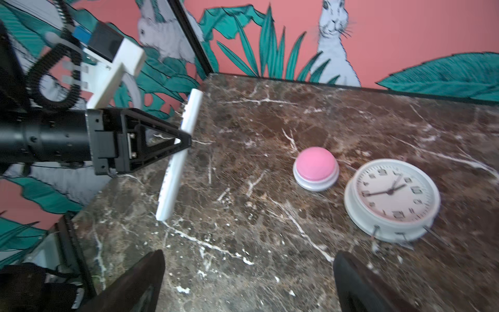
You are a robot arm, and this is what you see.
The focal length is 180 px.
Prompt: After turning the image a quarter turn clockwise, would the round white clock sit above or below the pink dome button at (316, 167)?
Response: below

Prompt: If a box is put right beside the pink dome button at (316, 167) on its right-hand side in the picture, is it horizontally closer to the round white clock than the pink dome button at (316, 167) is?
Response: yes

